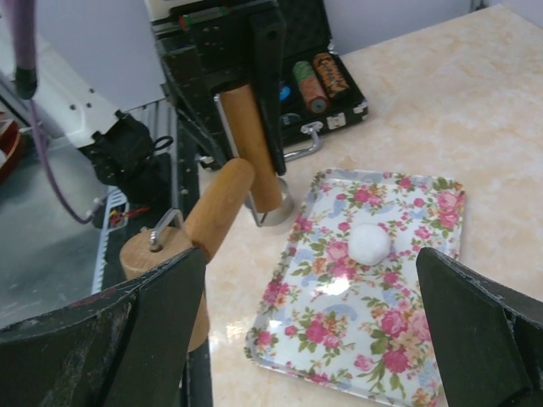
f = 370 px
From the camera's view, which way should the wooden rolling pin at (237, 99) not be slid if it is meant to get closer to the white dough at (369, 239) sideways: left or right?
left
Which way, left or right in the camera view, would the white dough need to slide to close the horizontal gap with the wooden rolling pin?
left
First claim: the white dough is not nearer the camera than the wooden rolling pin. Second claim: the wooden rolling pin is not nearer the camera than the white dough. Which is mistaken, the second claim or the first claim?
the second claim
With y pointing up, when moving the mouse from the wooden rolling pin to the white dough, is the vertical offset negative or positive?
negative
